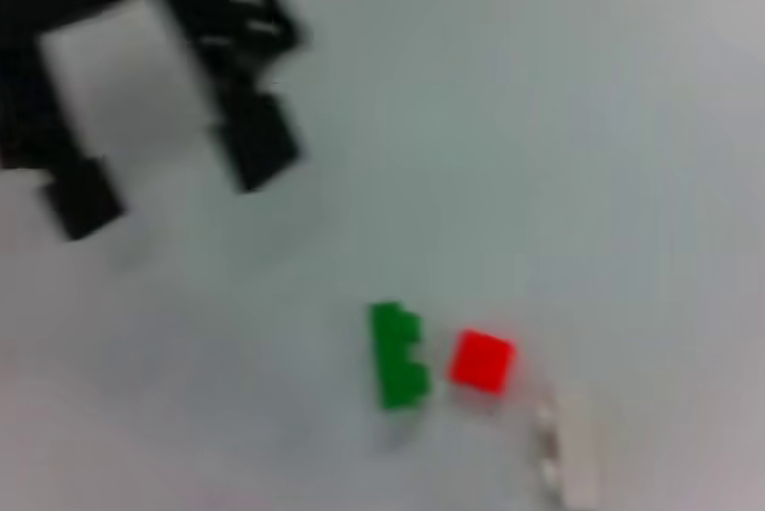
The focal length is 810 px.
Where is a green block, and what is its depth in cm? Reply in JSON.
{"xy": [397, 328], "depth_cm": 23.8}
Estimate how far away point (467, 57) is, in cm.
27.0
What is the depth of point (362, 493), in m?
0.241
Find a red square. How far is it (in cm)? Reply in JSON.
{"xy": [481, 361], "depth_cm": 23.5}
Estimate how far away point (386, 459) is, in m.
0.242
